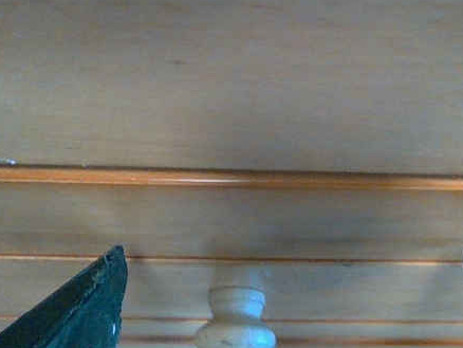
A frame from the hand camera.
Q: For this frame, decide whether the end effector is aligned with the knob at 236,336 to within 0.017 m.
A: no
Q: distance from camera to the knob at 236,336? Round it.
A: 0.12 m
